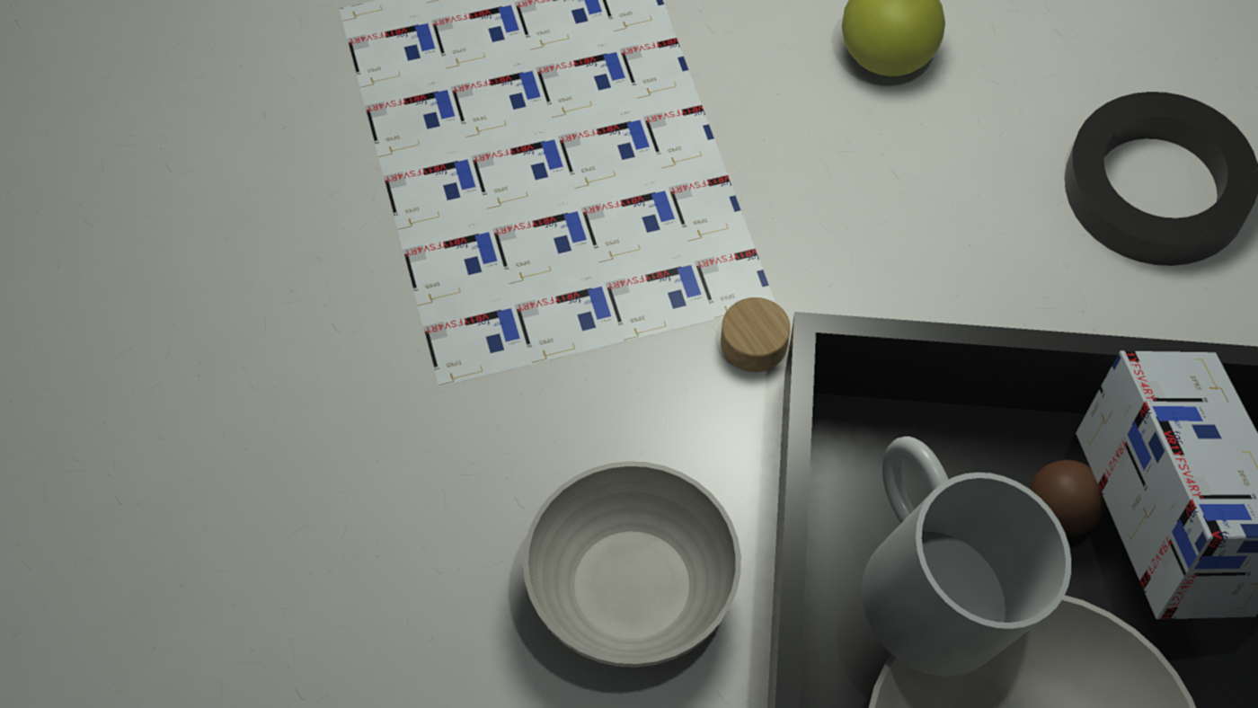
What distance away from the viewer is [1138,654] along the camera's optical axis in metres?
0.984

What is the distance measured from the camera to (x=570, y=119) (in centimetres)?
120.1

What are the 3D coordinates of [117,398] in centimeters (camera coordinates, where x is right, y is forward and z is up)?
(-30.2, 110.2, -2.6)

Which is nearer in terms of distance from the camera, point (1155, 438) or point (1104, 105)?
point (1155, 438)

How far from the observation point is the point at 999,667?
1009 mm

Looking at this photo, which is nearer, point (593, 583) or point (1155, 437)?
point (1155, 437)

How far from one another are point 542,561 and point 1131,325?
0.388m

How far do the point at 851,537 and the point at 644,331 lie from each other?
0.179 metres

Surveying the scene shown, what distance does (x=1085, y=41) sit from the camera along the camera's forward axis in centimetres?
123.3

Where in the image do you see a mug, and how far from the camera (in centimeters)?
(970, 560), 99.3 centimeters

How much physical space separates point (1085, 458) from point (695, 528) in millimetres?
233

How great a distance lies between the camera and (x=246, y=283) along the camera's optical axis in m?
1.141

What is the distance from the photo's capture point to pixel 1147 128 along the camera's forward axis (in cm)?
118.4

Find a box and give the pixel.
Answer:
(1179, 481)

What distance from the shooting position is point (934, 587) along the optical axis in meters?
0.898

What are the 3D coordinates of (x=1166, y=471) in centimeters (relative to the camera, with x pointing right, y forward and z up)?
(27.7, 96.1, -6.0)

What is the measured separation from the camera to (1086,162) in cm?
115.7

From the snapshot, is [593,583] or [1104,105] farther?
[1104,105]

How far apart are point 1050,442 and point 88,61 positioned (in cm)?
66.1
